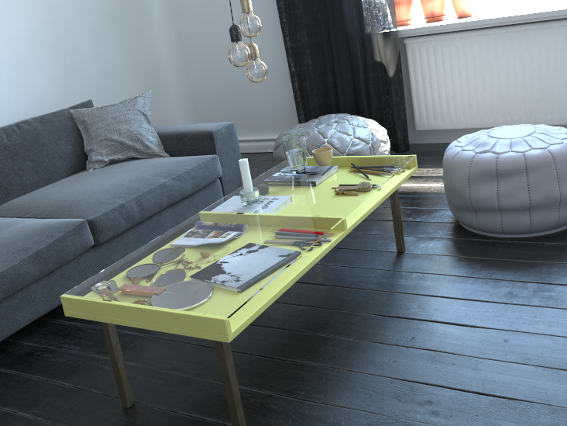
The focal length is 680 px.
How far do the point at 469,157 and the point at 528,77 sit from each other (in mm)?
1382

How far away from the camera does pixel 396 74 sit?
4155 mm

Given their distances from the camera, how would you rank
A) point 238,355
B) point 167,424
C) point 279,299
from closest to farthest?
point 167,424, point 238,355, point 279,299

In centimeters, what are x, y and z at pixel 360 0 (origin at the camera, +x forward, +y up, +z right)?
(412, 130, 47)

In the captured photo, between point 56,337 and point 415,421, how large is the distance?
1485 mm

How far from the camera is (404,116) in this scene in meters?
4.26

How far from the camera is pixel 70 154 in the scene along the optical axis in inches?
144

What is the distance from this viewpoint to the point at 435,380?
2.02m

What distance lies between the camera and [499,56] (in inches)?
157

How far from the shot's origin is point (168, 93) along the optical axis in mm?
4998

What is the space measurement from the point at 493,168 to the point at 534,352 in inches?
36.2

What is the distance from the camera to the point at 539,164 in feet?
8.93

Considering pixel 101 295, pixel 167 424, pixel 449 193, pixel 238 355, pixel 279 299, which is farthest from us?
pixel 101 295

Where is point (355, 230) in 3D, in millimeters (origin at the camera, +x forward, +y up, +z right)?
(3240, -78, 336)

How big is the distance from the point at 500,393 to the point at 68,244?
5.61 feet

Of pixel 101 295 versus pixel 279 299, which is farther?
pixel 101 295

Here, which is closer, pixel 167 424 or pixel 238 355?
pixel 167 424

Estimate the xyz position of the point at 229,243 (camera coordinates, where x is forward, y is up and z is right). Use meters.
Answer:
(11.16, -0.49, -0.88)

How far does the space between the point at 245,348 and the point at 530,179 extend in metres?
1.31

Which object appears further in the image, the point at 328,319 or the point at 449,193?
the point at 449,193

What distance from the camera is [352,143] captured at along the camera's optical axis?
3668 millimetres

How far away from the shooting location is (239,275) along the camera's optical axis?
1088 cm

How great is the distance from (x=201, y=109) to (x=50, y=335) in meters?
2.81
